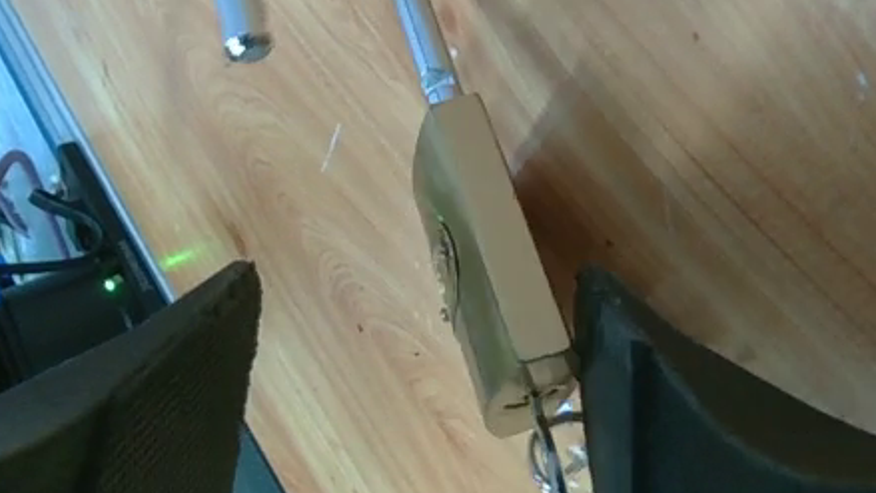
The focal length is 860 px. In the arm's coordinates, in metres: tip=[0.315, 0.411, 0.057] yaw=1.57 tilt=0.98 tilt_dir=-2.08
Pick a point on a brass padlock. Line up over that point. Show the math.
Brass padlock: pixel (499, 300)
Spot straight below the gripper: (457, 267)
Gap right in the image: about 0.018 m
Gap up in the image: about 0.005 m (as if seen from straight overhead; perspective puts the point's pixel below the landing spot)
Image right, in the arm's axes = (cos(yaw), sin(yaw)) = (cos(1.57), sin(1.57)) = (0.001, 1.000)
Image up, in the arm's axes = (-sin(yaw), cos(yaw)) = (-1.000, 0.001)
Move = gap right * image right + gap up * image up = 0.018 * (0.001, 1.000) + 0.005 * (-1.000, 0.001) = (-0.005, 0.018) m
Goal = tip + move = (0.315, 0.411) + (-0.005, 0.018) = (0.310, 0.429) m
Distance to move = sqrt((-0.005)^2 + 0.018^2) = 0.019 m
Already lined up (within 0.02 m)? 0.019 < 0.02, so yes
